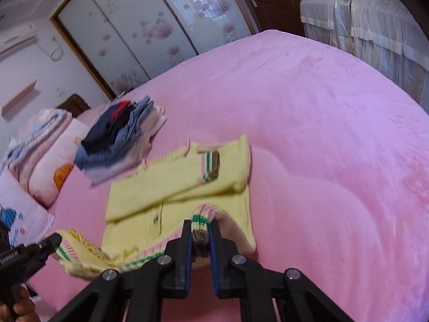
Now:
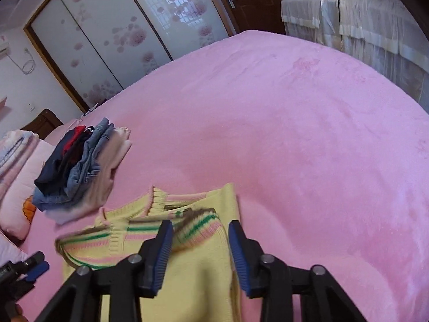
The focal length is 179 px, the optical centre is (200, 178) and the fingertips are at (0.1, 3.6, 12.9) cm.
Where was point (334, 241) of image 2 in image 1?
[315, 169]
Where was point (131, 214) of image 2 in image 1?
[171, 160]
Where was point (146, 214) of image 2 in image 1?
[184, 157]
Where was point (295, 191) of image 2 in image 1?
[288, 140]
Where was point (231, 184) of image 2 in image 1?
[245, 135]
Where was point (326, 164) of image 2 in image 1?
[310, 124]
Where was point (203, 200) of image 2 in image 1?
[225, 147]
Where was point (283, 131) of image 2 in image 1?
[284, 106]
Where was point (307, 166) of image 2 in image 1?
[297, 126]
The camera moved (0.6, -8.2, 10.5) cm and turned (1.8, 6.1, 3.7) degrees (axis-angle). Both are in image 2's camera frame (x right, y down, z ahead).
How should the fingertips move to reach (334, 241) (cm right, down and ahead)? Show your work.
In image 1: (315, 169)
Lens distortion: too large to triangulate
Depth by eye ≈ 13.5 cm
Right of the camera ≈ 13.6 cm
Down from the camera ≈ 6.4 cm
Offset = (right, down, depth) - fingertips = (13.6, 6.4, 13.5) - (0.1, 3.6, 12.9) = (13.5, 2.8, 0.6) cm
Would the fingertips close on that exact spot? no
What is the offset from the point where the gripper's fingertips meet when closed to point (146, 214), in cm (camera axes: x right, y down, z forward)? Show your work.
In image 1: (184, 157)
Lens distortion: small
With the camera's turn undone = (184, 157) rotated by (-1.8, -6.1, -3.7) degrees = (163, 164)
Shift in y = 164 - 214 = -50 px
Pixels from centre = 164 - 178 = -14 px
Depth = (focal length * move down - pixels from centre * move ahead) / shift = (179 * (-8.2) - (-14) * 10.5) / (-50) = (-1467.8 - (-147)) / (-50) = -1320.8 / (-50) = 26.4 cm
Right of the camera ≈ -8.3 cm
Down from the camera ≈ 5.6 cm
Offset = (right, down, depth) - fingertips = (-8.3, 5.6, 26.4) - (0.1, 3.6, 12.9) = (-8.4, 2.0, 13.5) cm
Would the fingertips close on that exact spot? no
